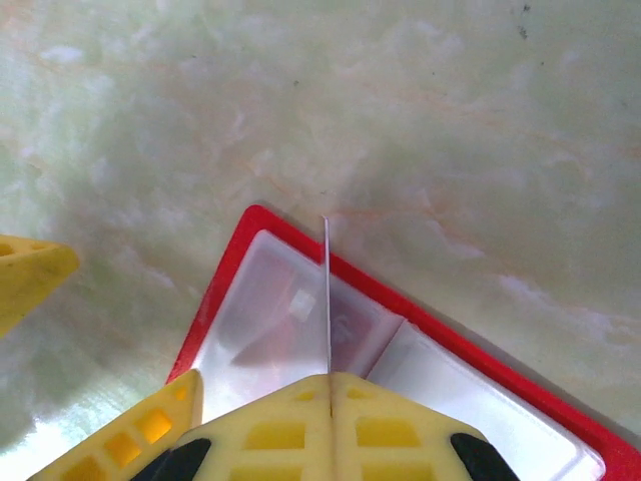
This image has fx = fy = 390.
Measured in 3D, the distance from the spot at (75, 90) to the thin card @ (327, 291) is 16.3 cm.
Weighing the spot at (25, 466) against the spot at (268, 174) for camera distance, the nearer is the spot at (268, 174).
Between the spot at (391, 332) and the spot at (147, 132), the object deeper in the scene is the spot at (147, 132).
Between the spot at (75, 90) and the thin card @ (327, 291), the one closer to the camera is the thin card @ (327, 291).
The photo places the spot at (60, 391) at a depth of 21.9 cm.
